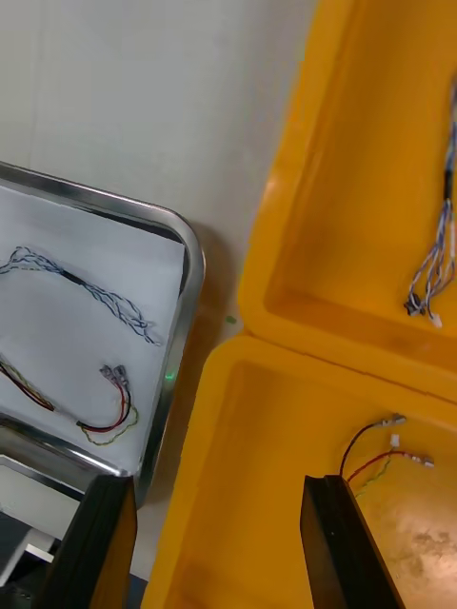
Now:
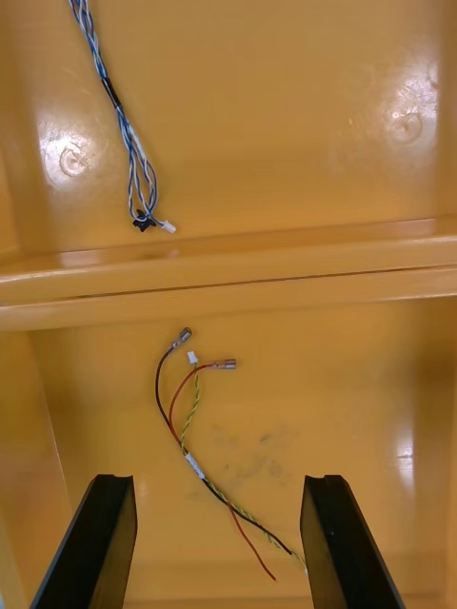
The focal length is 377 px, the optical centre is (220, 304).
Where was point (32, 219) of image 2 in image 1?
[309, 262]
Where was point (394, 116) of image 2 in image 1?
out of view
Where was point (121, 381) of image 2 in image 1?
[314, 429]
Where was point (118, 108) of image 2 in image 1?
[449, 201]
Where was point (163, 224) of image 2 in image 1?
[433, 316]
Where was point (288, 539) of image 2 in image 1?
out of view
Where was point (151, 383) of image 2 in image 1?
[341, 443]
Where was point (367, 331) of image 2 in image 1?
out of view
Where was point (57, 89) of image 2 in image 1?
[394, 162]
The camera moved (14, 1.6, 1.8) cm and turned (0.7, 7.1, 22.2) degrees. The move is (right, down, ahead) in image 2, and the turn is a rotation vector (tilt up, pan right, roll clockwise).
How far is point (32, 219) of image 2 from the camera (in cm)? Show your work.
Same point in image 1: (309, 262)
Lens distortion: small
Without the rotation = (309, 262) rotated by (-0.7, -7.1, -22.2) degrees = (241, 246)
Parallax in x = 241 − 32 = 209 px
Pixels from centre = 241 − 220 = 21 px
Depth = (focal length × move right − pixels from centre × move ahead) / parallax = (377 × 14 − 21 × 1.8) / 209 = (5278 − 37.8) / 209 = 5240.2 / 209 = 25.1 cm
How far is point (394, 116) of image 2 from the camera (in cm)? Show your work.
Same point in image 1: out of view, so can't triangulate
Estimated depth ≈ 22.5 cm
